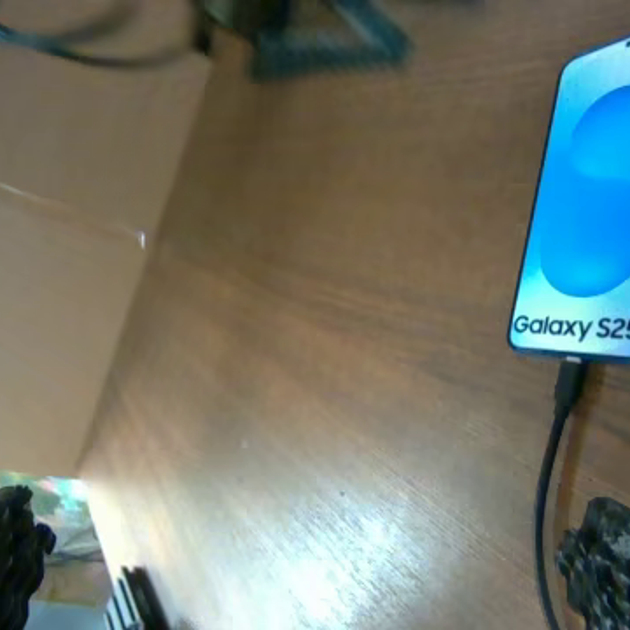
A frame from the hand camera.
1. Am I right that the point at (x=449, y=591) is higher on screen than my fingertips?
No.
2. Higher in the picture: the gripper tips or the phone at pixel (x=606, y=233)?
The phone at pixel (x=606, y=233).
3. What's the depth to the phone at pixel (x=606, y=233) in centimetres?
25.6 cm.
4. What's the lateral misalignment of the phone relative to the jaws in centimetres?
Right 13.2 cm.
